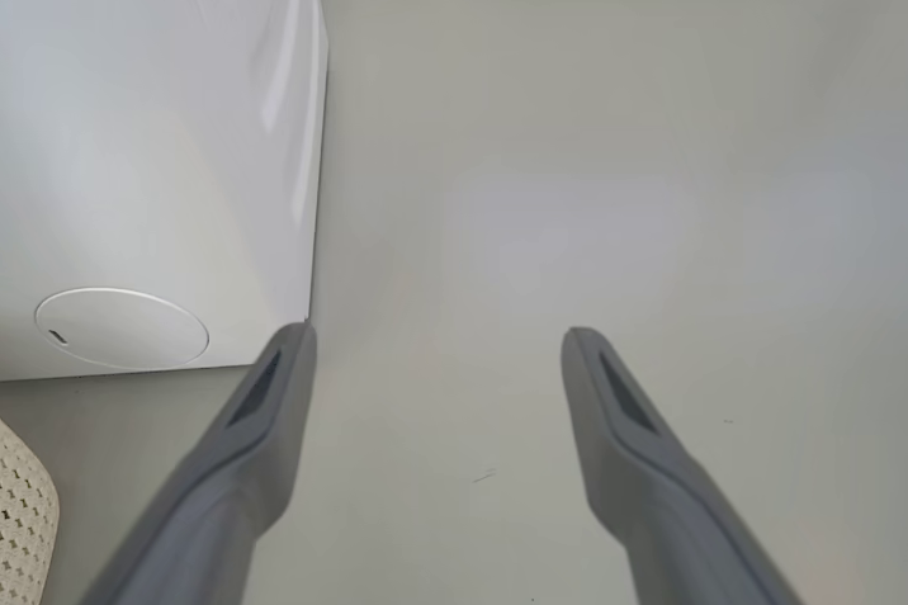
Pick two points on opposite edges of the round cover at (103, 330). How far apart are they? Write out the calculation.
Real size ≈ 10.6 cm
Edge pixels: (41, 330), (207, 330)
Size in pixels = 207 - 41 = 166 px
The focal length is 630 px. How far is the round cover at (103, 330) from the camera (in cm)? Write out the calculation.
Depth = focal length × real size / size in pixels = 630 × 10.6 / 166 = 40.2 cm
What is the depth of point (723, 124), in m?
0.61
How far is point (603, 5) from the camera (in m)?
0.76
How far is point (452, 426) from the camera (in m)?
0.44
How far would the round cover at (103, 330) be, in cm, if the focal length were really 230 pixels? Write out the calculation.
Depth = focal length × real size / size in pixels = 230 × 10.6 / 166 = 14.7 cm
